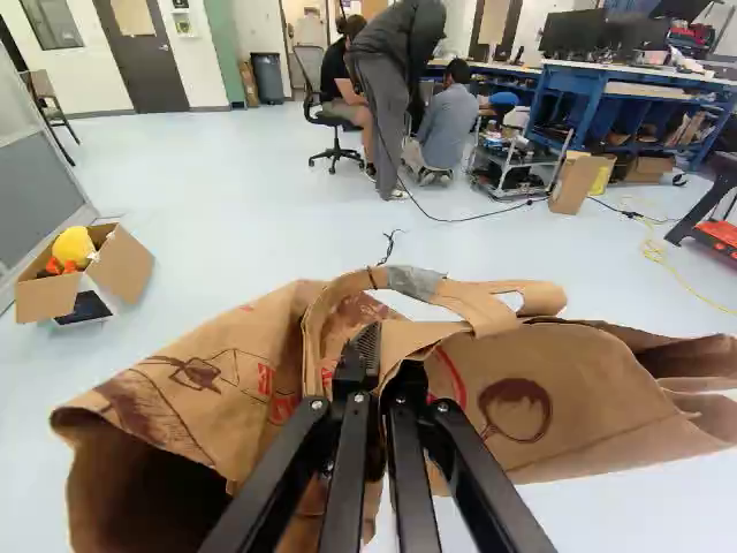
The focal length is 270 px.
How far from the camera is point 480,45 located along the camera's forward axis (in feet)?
17.305

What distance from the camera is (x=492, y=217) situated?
211.4cm

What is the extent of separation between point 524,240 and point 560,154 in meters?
0.974

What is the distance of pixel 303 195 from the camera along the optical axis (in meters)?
2.333

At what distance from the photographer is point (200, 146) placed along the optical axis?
336.0 centimetres

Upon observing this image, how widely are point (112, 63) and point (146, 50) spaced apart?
642 mm

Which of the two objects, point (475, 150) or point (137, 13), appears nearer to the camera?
point (475, 150)

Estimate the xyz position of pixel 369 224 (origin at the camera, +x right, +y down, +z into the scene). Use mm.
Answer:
(-73, -454, 1980)

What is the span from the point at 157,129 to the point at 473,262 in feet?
16.481

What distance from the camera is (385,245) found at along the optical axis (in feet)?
5.835

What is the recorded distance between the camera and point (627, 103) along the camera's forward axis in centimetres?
222.8

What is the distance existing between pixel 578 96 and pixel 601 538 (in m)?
2.971

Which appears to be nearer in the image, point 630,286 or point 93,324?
point 93,324

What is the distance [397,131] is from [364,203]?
569 millimetres

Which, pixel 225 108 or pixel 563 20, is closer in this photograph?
pixel 563 20

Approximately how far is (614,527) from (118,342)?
1884 mm

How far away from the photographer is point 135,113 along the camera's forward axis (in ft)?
16.266

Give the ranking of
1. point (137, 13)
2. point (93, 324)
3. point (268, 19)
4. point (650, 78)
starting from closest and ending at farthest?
point (93, 324) < point (650, 78) < point (137, 13) < point (268, 19)

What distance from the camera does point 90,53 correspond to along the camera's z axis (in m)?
4.254

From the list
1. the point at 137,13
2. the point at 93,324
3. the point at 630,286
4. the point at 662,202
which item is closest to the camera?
the point at 93,324

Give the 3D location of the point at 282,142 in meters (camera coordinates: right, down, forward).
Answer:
(-1.241, -1.865, 3.540)

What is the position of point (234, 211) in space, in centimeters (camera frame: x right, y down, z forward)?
(-109.7, -57.5, 208.7)

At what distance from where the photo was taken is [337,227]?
6.341 ft
